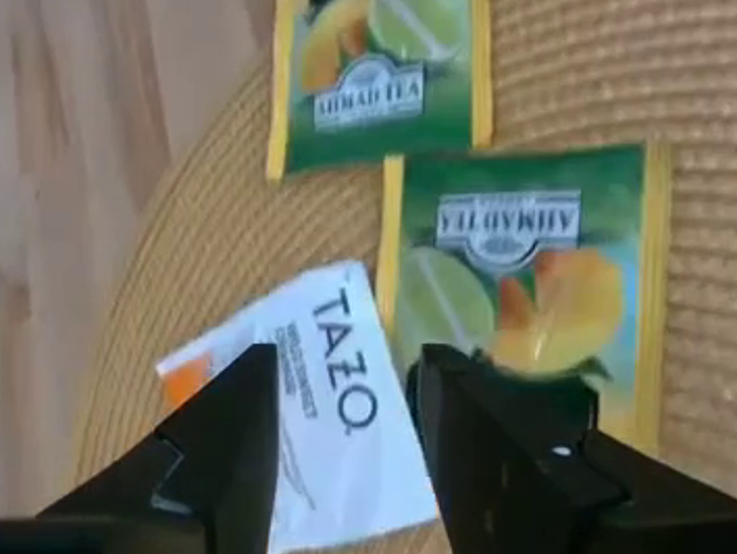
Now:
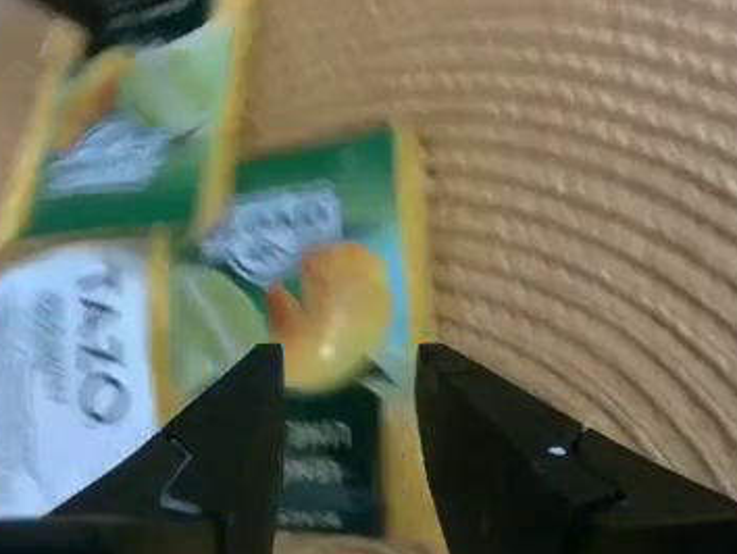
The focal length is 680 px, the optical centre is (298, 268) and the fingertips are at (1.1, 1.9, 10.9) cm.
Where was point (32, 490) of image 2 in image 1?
[299, 505]
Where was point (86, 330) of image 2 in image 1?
[330, 350]
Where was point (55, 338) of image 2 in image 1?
[299, 361]
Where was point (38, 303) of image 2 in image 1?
[278, 334]
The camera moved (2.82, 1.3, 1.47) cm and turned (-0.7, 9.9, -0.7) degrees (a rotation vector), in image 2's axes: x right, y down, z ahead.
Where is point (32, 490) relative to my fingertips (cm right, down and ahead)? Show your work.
Match in image 1: (299, 505)
Lens distortion: small
Without the rotation = (299, 505) rotated by (0.7, -9.9, 0.7) degrees = (178, 498)
Disparity in x = 178 - 32 = 146 px
Pixels from centre = 178 - 298 = -120 px
Depth = (focal length * move right - pixels from centre * move ahead) / disparity = (680 * 2.82 - (-120) * 1.47) / 146 = (1917.6 - (-176.4)) / 146 = 2094 / 146 = 14.3 cm
Right of the camera = (x - centre x) * depth / focal length = (32 - 298) * 14.3 / 680 = -5.6 cm
Down from the camera = (y - centre y) * depth / focal length = (490 - 268) * 14.3 / 680 = 4.7 cm
Offset = (right, down, depth) - fingertips = (-5.6, 4.7, 14.3) - (1.1, 1.9, 10.9) = (-6.7, 2.8, 3.4) cm
Between the fingers? no
